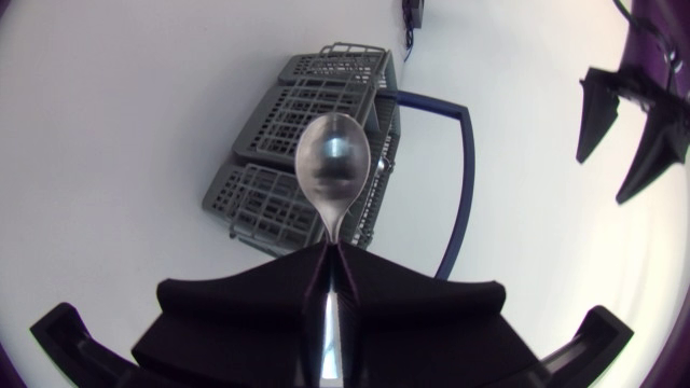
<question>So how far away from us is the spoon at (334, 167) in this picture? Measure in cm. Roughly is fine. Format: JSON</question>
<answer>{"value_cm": 10}</answer>
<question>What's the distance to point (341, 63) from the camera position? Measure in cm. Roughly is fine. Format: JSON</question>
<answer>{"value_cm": 23}</answer>
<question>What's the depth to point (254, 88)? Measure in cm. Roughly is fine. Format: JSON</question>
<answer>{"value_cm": 23}</answer>
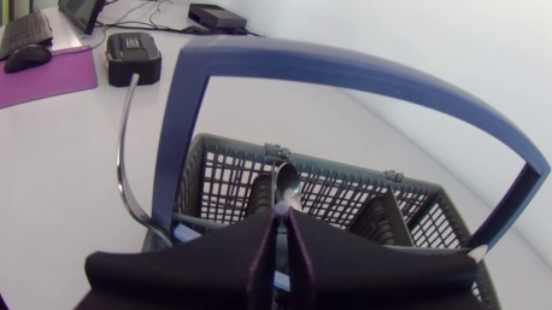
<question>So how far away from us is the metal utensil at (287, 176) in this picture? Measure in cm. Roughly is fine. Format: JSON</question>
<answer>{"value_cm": 17}</answer>
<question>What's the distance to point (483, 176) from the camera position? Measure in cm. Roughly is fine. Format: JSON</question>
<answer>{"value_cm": 45}</answer>
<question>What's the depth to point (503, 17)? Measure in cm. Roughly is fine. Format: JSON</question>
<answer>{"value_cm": 34}</answer>
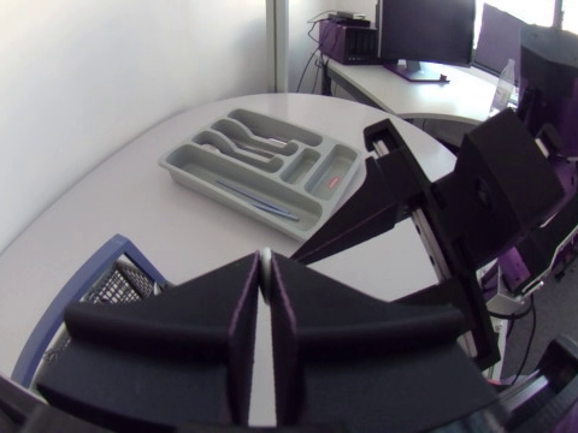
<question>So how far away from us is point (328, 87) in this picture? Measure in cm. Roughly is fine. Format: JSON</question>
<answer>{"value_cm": 136}</answer>
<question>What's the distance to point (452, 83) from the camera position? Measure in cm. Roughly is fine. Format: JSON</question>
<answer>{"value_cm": 114}</answer>
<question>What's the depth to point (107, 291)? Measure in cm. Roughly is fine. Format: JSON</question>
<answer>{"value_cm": 27}</answer>
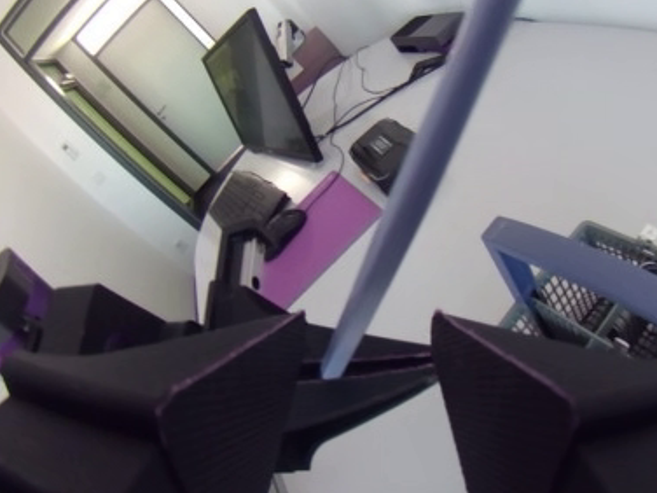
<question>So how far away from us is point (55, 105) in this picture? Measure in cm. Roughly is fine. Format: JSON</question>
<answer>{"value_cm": 209}</answer>
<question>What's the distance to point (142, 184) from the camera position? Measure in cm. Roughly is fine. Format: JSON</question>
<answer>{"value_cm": 254}</answer>
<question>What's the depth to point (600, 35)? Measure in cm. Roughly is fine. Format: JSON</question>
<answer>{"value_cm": 51}</answer>
